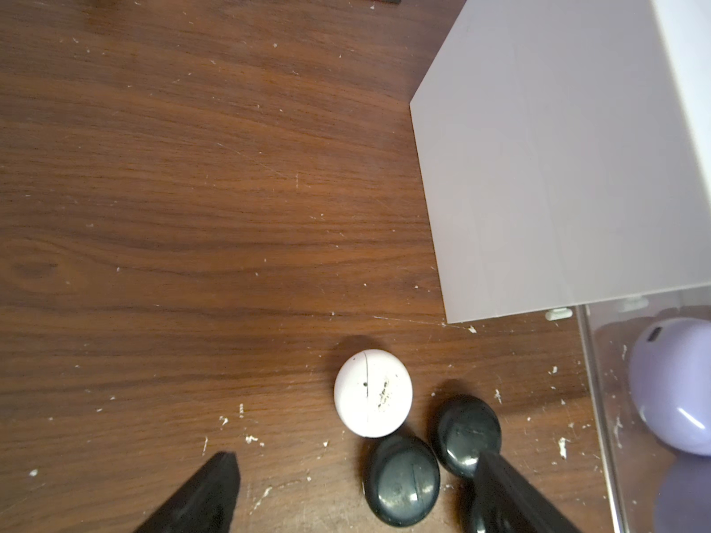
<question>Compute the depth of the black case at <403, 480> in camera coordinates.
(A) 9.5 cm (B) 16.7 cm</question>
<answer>B</answer>
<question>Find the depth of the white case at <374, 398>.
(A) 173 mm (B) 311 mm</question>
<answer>A</answer>
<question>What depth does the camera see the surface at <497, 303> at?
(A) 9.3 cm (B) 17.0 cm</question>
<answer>B</answer>
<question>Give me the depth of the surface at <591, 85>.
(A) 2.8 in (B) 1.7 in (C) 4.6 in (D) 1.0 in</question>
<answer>C</answer>
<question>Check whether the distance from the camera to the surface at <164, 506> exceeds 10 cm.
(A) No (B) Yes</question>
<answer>A</answer>
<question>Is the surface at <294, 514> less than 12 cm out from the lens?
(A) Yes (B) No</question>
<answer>B</answer>
